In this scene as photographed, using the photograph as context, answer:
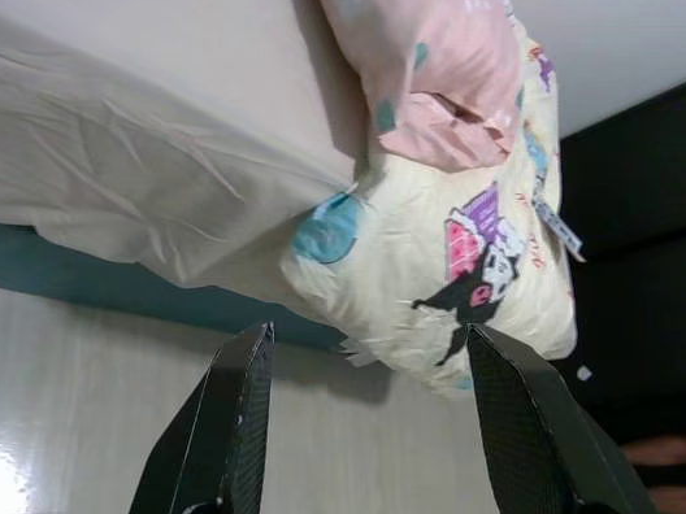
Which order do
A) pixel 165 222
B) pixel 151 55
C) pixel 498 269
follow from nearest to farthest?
pixel 151 55 → pixel 165 222 → pixel 498 269

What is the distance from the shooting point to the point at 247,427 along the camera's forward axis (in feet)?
0.269

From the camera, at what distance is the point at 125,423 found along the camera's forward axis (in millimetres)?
768

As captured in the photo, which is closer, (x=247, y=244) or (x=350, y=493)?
(x=247, y=244)

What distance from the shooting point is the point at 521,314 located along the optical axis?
2.914 feet

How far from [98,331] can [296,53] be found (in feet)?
1.652

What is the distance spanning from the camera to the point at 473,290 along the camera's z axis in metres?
0.744

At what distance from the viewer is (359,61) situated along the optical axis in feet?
1.830

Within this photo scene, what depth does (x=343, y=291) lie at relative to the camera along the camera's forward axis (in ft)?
1.896

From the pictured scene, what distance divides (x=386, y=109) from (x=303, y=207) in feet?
0.434

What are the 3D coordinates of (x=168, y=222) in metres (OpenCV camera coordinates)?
(-0.184, -0.036, 0.547)

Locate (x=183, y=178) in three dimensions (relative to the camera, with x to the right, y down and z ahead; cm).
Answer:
(-15.0, -7.4, 49.1)

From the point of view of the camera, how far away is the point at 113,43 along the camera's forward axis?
0.402 meters

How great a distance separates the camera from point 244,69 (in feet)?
1.625

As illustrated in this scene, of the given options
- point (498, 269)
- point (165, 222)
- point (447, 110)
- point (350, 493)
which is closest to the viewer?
point (165, 222)

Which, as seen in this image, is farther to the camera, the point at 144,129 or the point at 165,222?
the point at 165,222

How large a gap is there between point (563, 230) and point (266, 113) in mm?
851

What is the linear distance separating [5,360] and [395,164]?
22.27 inches

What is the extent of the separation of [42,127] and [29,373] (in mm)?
420

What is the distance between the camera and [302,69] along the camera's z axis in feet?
1.821

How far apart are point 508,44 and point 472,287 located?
328 millimetres

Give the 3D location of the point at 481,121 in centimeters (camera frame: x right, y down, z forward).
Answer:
(18.8, -18.3, 70.9)
